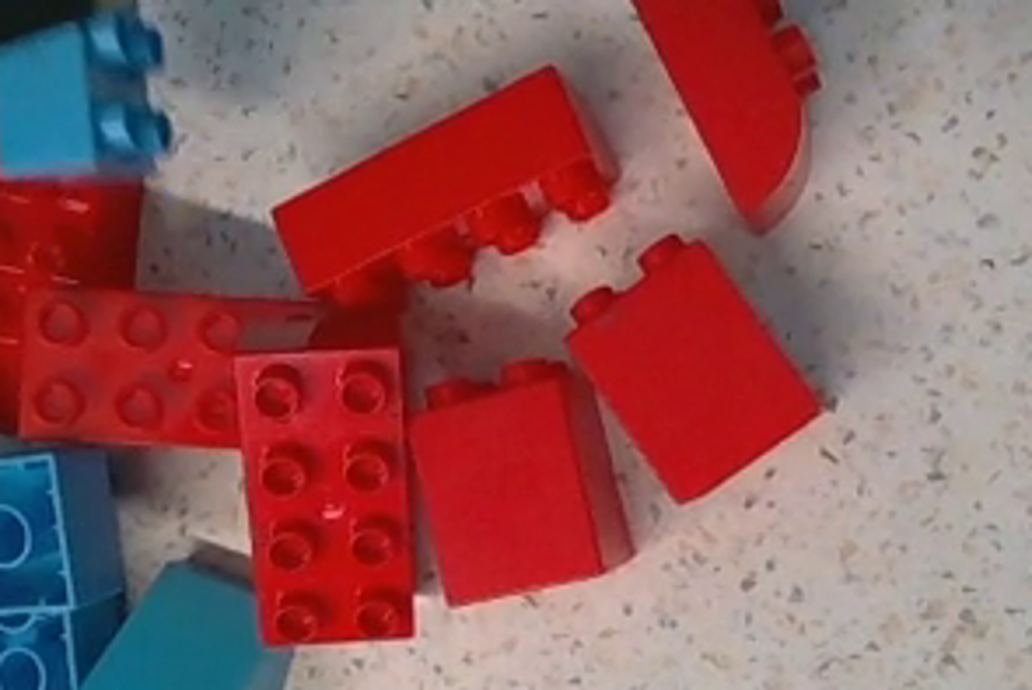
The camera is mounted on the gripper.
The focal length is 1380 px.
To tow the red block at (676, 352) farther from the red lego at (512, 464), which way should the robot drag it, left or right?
Right

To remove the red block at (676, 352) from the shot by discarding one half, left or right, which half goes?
Right

